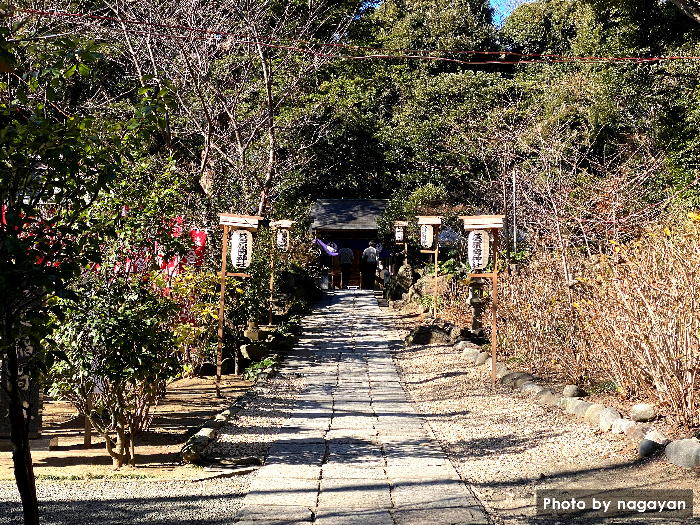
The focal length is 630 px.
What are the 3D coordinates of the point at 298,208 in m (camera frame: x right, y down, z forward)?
(-1.59, -1.67, 19.72)

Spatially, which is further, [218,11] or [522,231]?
[522,231]

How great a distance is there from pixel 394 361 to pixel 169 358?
5934 millimetres

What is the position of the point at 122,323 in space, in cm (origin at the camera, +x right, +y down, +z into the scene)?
(-165, 44, 459)

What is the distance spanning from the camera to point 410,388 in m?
8.38

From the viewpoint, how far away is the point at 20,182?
2.82 m

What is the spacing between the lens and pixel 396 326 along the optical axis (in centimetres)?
1449

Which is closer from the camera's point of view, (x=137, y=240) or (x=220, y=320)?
(x=137, y=240)

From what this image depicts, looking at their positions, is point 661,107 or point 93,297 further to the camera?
point 661,107

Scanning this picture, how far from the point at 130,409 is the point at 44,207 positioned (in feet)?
7.54

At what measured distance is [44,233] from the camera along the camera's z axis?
285cm

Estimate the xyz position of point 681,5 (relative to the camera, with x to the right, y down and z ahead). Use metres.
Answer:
(5.85, -4.54, 11.17)

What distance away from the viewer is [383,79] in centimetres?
2548

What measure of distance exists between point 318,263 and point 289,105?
235 inches

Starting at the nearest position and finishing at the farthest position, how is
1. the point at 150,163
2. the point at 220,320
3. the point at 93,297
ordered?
the point at 93,297, the point at 150,163, the point at 220,320

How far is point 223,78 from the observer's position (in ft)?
38.6

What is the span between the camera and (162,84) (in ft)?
11.0

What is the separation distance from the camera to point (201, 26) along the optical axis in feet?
34.3

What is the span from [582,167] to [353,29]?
29.3 ft

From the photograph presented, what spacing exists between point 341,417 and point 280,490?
90.5 inches

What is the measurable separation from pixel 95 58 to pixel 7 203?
2.51 ft

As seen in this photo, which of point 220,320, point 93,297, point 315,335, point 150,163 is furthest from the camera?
point 315,335

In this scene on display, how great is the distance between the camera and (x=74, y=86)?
16219mm
